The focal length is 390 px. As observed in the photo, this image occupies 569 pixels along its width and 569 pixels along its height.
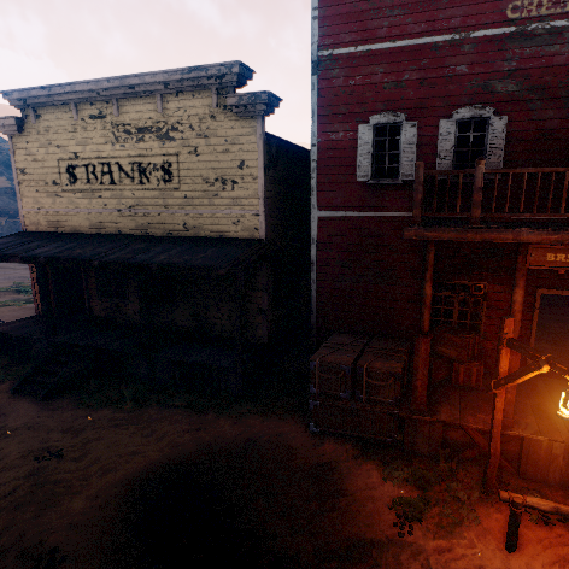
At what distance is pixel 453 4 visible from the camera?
866cm

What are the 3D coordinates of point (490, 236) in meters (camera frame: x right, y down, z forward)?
(3.50, -0.80, 6.26)

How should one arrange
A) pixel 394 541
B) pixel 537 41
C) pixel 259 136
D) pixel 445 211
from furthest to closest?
pixel 259 136, pixel 537 41, pixel 445 211, pixel 394 541

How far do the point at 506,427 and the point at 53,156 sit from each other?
15915 mm

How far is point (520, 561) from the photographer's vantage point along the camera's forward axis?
5325 millimetres

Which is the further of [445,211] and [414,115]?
[414,115]

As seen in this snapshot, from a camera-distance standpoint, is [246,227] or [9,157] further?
[9,157]

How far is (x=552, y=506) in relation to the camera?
5.21 metres

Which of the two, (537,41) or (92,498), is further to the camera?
(537,41)

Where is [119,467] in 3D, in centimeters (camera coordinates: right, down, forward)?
(-330, 373, 806)

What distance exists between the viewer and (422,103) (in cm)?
926

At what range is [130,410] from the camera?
1026cm

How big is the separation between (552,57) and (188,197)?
32.8ft

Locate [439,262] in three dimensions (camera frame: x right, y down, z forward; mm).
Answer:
(4052, -563, 9693)

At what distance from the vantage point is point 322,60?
1008 centimetres

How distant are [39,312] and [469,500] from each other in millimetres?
16289

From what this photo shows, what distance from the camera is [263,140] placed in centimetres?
1103

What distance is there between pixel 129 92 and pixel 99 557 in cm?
1187

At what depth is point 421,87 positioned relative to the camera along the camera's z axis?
9.22 meters

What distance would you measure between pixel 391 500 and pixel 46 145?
603 inches

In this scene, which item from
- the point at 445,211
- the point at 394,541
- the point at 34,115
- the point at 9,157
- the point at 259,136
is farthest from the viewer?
the point at 9,157

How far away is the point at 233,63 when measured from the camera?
10577mm

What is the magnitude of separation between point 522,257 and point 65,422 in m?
10.8
